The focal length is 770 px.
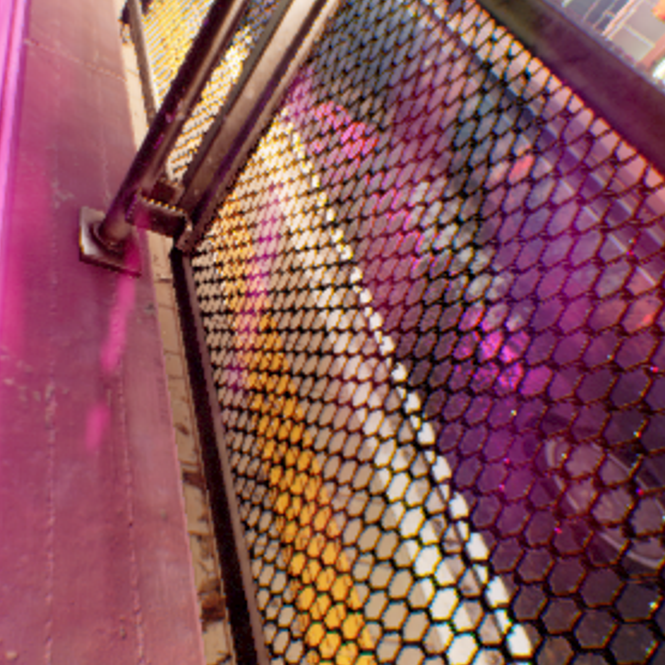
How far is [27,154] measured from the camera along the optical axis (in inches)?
95.9

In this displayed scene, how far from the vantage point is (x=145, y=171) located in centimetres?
214

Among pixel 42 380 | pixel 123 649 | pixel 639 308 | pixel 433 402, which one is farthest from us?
pixel 639 308

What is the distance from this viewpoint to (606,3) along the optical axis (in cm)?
2091

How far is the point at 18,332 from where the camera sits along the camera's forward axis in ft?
6.06

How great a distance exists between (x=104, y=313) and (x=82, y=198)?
1.83 feet

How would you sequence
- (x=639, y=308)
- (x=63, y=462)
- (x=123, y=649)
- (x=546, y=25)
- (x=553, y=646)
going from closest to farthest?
1. (x=546, y=25)
2. (x=123, y=649)
3. (x=63, y=462)
4. (x=553, y=646)
5. (x=639, y=308)

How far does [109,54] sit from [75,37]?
0.17m

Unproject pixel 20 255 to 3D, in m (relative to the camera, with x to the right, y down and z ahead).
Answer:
(-0.89, -0.22, 2.06)

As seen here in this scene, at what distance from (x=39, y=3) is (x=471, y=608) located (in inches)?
142

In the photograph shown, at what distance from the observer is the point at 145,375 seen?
2.02 meters

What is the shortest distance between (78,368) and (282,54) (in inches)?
41.1

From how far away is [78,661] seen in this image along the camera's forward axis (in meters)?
1.38

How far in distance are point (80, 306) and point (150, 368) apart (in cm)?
27

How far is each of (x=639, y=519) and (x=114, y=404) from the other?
15.4 feet

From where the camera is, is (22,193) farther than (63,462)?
Yes

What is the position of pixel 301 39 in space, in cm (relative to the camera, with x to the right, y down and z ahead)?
(-9, -74, 192)

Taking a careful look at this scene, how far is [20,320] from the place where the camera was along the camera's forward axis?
1.88m

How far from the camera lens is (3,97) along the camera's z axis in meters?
3.09

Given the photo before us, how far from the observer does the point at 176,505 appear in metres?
1.77

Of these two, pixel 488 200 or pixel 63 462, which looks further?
pixel 488 200

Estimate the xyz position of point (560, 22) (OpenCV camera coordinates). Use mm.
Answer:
(323, -462, 1199)

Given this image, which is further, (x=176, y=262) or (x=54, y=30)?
(x=54, y=30)
